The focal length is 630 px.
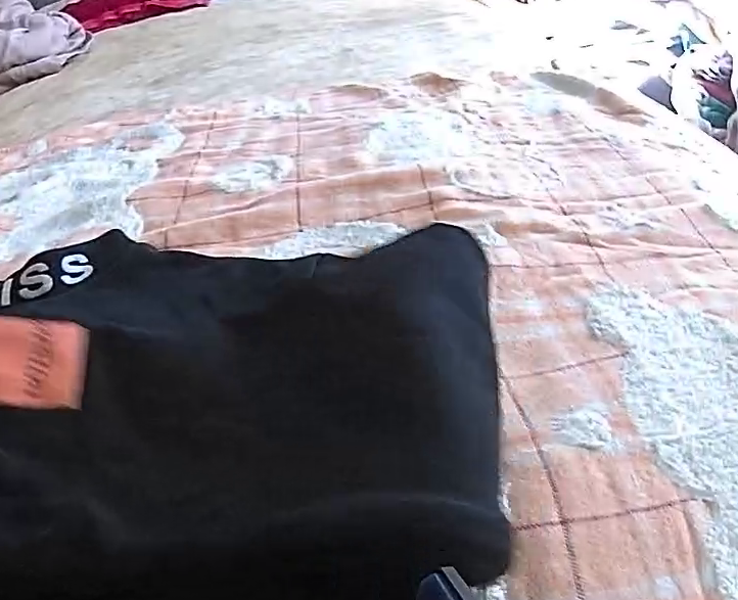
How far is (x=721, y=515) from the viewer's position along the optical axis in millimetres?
185

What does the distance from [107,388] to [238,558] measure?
0.314 ft

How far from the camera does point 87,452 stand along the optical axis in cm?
18.4

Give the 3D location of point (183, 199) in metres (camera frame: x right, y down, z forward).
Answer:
(-0.126, -0.072, 0.421)

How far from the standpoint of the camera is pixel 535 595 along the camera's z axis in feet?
0.55

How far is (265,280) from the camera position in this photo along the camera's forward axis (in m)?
0.29

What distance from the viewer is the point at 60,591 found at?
0.14m

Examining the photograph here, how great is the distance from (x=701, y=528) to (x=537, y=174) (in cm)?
28.3

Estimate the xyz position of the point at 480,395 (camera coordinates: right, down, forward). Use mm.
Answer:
(37, 29, 201)

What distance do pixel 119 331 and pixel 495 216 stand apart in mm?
224

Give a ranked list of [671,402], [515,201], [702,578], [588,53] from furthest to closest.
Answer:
[588,53] → [515,201] → [671,402] → [702,578]

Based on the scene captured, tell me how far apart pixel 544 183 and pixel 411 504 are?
30.5cm

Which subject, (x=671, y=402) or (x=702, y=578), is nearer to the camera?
(x=702, y=578)

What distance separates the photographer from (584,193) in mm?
391

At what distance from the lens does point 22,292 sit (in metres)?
0.30

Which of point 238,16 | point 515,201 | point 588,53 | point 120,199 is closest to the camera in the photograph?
point 515,201

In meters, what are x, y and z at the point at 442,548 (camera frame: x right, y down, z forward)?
(0.020, 0.059, 0.145)

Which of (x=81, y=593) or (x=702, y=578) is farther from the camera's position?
(x=702, y=578)

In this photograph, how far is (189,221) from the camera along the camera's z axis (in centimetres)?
39.0

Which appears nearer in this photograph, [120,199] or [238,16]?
[120,199]

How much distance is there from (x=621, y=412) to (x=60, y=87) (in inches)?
38.22

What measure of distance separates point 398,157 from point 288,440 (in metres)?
0.30

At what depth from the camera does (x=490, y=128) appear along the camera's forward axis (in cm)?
49.9
